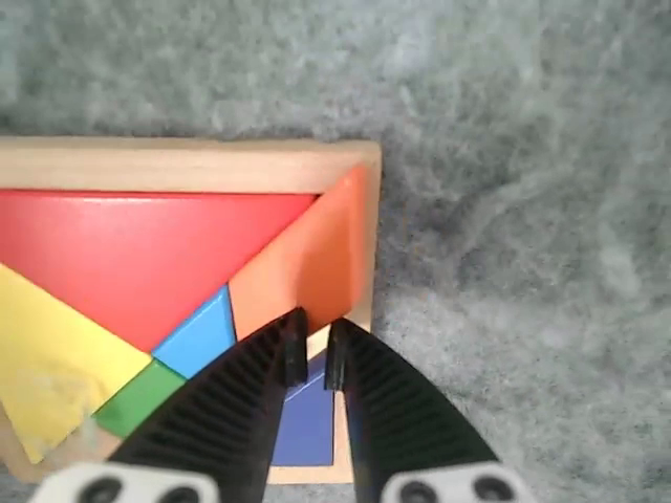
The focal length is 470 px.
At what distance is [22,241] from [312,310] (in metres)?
0.07

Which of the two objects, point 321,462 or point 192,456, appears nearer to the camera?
point 192,456

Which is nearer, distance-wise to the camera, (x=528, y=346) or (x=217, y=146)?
(x=217, y=146)

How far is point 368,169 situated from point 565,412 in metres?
0.11

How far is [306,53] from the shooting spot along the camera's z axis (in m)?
0.10

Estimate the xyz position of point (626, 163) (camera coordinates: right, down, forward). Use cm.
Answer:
(6.8, -2.1, 11.5)

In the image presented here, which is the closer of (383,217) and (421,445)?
(421,445)

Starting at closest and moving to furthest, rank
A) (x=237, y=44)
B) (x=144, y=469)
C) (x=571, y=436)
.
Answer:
(x=144, y=469) → (x=237, y=44) → (x=571, y=436)

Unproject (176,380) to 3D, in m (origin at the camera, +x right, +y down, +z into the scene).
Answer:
(-0.052, 0.039, 0.145)

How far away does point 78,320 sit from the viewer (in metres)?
0.13

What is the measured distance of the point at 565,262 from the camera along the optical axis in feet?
0.42

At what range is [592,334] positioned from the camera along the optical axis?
0.468 ft

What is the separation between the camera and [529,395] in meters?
0.16

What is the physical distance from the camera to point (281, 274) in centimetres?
12.0

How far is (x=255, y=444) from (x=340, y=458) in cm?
8.4

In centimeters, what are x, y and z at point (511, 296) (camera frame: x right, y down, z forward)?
(4.7, 1.3, 13.5)

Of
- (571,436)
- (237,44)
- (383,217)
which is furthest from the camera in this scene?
(571,436)

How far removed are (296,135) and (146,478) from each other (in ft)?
0.25

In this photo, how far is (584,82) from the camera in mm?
105

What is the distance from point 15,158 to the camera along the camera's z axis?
10.8 cm

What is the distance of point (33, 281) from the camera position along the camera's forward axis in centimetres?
12.6

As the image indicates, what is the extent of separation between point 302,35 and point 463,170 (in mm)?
48

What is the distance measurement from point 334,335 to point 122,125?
7.1 cm
